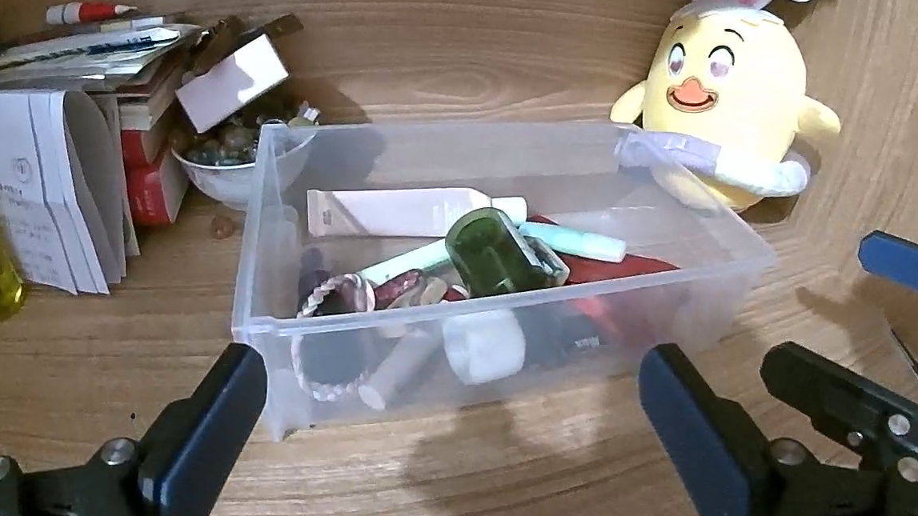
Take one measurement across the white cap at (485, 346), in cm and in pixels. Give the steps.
True size ≈ 3.4 cm
Endpoints: (444, 352), (525, 342)
Apparent size = sqrt((525 - 444)^2 + (352 - 342)^2) = 82 px
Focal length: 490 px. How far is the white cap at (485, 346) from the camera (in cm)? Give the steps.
Distance from the camera = focal length * true size / apparent size = 490 * 3.4 / 82 = 20.3 cm
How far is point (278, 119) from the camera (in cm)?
33.0
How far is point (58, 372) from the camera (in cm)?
19.5
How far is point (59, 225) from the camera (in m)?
0.21
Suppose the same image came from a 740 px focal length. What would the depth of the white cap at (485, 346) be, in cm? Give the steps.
Distance from the camera = focal length * true size / apparent size = 740 * 3.4 / 82 = 30.7 cm
